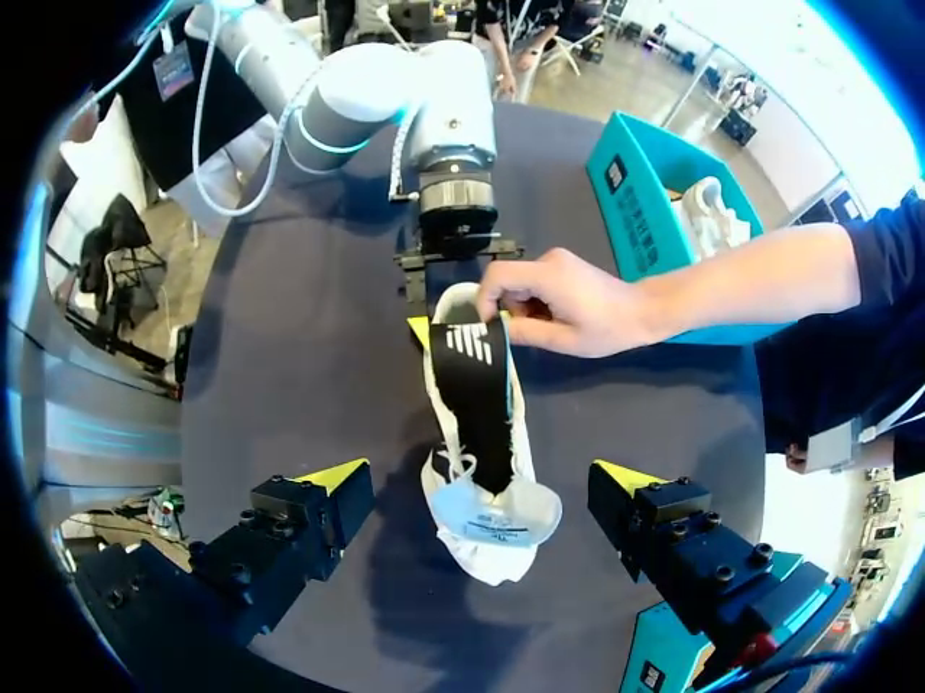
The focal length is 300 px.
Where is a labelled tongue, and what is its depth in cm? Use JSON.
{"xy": [467, 352], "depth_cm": 22.3}
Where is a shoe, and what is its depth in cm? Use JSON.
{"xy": [486, 504], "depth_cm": 21.5}
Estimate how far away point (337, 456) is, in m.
0.294
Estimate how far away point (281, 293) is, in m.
0.334
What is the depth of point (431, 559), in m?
0.277
